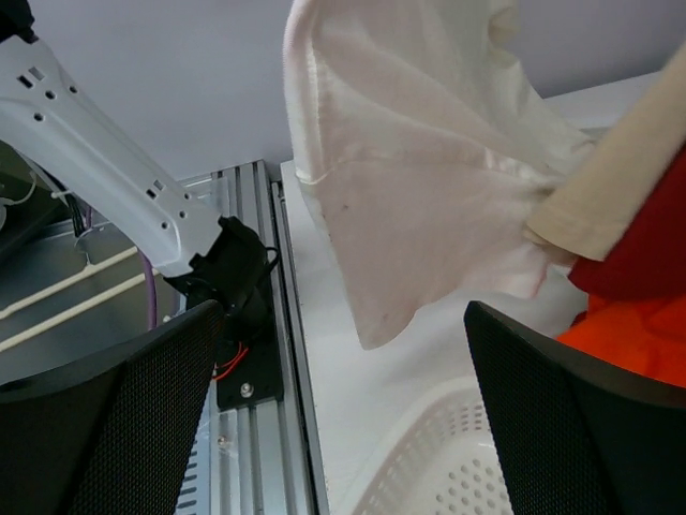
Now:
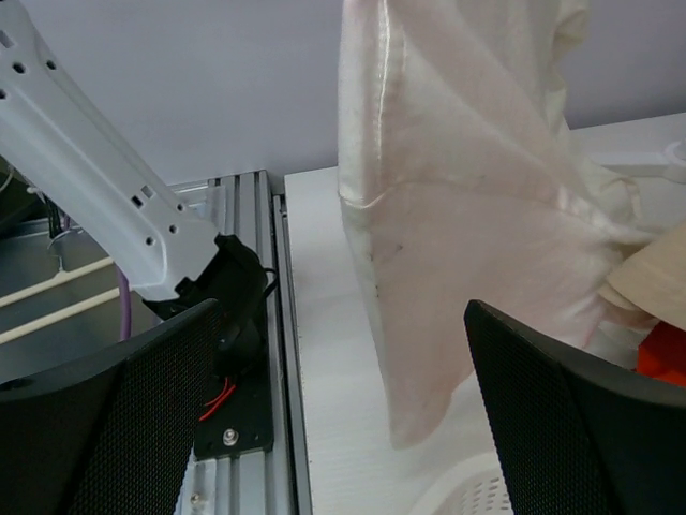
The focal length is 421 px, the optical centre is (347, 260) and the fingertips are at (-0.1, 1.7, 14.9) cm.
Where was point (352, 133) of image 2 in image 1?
[298, 135]
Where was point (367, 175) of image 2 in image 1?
[313, 161]
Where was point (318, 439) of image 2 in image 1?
[322, 388]
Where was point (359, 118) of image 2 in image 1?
[302, 125]
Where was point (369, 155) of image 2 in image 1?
[312, 148]
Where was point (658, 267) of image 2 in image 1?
[558, 206]
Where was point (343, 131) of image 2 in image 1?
[293, 134]
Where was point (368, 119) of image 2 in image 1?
[308, 125]
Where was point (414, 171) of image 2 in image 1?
[350, 155]
